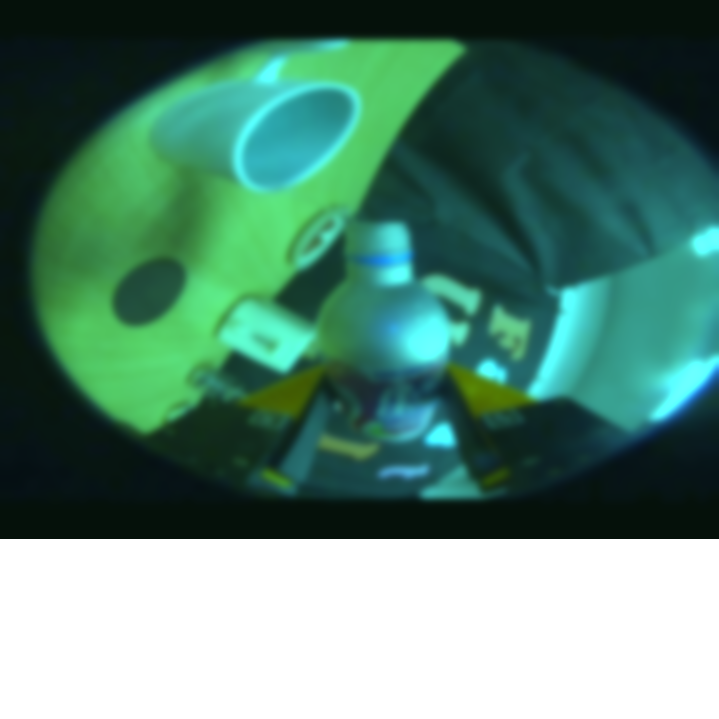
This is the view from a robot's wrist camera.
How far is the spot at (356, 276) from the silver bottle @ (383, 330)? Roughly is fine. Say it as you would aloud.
three centimetres
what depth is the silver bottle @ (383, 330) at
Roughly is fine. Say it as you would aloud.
nine centimetres
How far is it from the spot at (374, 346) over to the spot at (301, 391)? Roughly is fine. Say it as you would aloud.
five centimetres
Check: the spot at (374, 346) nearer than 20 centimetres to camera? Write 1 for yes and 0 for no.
1
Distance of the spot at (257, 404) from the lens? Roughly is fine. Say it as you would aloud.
nine centimetres
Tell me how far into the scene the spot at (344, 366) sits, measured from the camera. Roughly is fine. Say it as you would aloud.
ten centimetres
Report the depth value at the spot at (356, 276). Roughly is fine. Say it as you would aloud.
ten centimetres
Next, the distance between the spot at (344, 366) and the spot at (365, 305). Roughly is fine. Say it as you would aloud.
three centimetres
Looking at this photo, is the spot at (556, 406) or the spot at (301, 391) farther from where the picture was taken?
the spot at (301, 391)
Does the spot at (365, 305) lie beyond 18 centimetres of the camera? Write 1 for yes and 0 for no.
0
